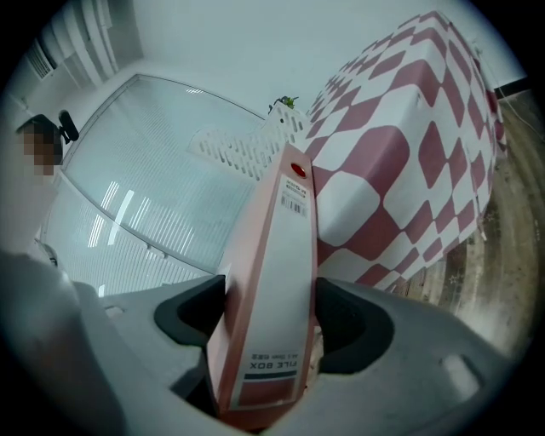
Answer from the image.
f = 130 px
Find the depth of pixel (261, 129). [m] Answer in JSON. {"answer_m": 0.347}
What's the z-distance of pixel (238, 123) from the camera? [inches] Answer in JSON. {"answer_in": 30.6}
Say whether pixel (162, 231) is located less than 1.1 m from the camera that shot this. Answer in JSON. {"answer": true}
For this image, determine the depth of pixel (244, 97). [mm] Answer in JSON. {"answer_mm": 788}
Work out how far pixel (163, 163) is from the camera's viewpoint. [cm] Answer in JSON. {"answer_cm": 57.9}
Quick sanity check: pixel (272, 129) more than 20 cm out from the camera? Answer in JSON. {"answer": true}
